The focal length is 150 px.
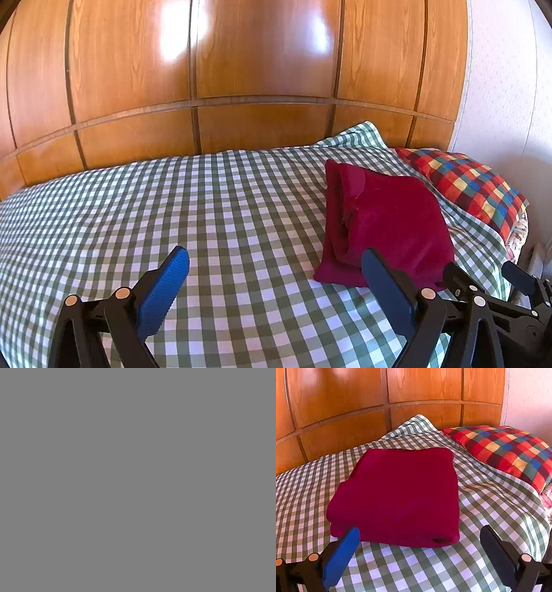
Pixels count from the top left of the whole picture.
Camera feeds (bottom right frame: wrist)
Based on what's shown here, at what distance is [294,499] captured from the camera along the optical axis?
276 mm

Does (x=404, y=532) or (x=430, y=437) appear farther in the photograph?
(x=430, y=437)

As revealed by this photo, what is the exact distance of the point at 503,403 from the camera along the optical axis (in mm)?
641

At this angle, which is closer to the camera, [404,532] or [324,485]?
[404,532]

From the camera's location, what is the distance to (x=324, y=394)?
37.0 cm

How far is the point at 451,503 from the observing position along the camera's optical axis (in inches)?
7.87

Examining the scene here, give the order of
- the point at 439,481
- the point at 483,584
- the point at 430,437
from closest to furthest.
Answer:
the point at 483,584 < the point at 439,481 < the point at 430,437

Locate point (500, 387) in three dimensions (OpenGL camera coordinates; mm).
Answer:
(457, 508, -569)

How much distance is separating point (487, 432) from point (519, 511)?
1.092ft

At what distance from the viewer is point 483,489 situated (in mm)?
278

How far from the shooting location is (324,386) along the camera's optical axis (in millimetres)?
352

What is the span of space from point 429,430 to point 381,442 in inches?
8.02

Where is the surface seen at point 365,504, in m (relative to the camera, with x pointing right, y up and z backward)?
(-0.069, -0.034, -0.196)

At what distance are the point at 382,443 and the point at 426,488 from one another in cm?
33.5

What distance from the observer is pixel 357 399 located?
0.431 m

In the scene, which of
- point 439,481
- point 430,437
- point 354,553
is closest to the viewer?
point 354,553

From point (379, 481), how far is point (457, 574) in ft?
0.611

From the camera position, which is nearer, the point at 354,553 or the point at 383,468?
the point at 354,553

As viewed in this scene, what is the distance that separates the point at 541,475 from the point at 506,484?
0.093 meters

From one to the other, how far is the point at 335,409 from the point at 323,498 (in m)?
0.335

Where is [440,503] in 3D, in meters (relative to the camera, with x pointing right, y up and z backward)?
(0.036, -0.033, -0.198)

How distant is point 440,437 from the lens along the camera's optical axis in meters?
0.512

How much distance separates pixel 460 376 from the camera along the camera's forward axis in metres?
0.487
